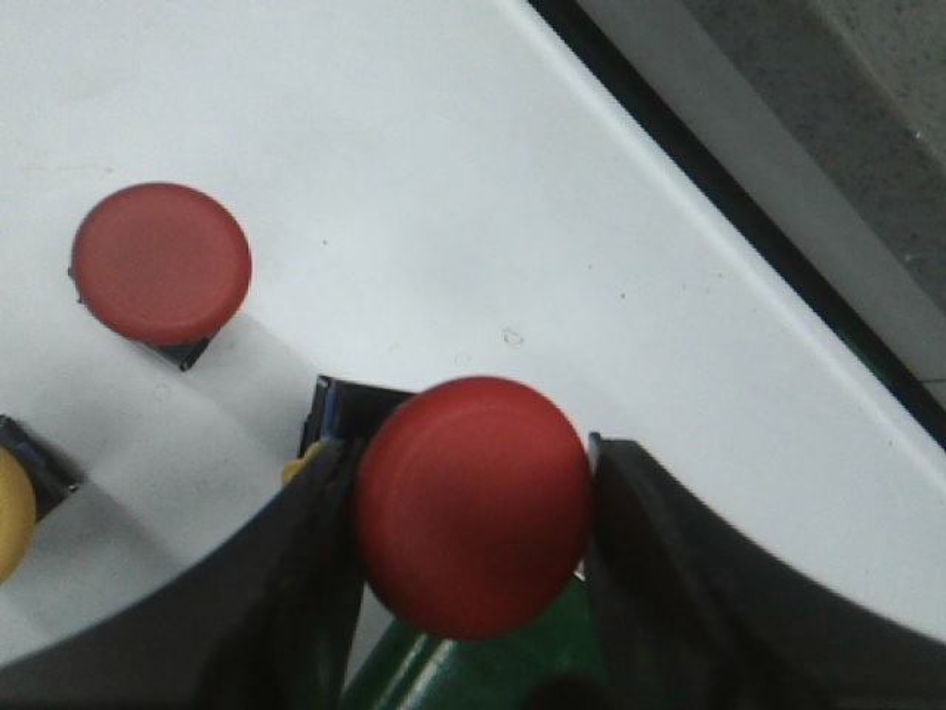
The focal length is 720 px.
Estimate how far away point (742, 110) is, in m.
0.293
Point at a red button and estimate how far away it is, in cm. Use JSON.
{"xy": [158, 252], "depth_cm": 16.7}
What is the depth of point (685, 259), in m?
0.322
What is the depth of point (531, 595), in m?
0.108
